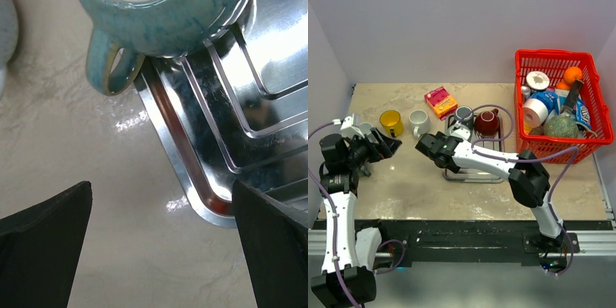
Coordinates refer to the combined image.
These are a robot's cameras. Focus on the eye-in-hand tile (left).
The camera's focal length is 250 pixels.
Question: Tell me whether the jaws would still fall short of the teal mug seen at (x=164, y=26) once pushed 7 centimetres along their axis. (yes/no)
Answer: No

